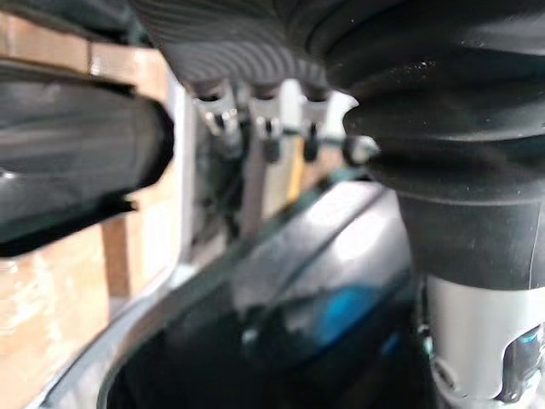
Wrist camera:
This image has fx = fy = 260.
I'd like the distance from the camera to point column 462, row 52.
A) 0.030 m B) 0.047 m
B) 0.047 m
Tell me which of point column 503, row 60 and point column 412, row 256 is more distant from the lens.
A) point column 412, row 256 B) point column 503, row 60
A) point column 412, row 256
distance from camera to point column 111, row 201?
A) 0.326 m B) 0.156 m
A) 0.326 m
Give me the depth of point column 132, row 142.
A) 0.343 m B) 0.533 m
A) 0.343 m
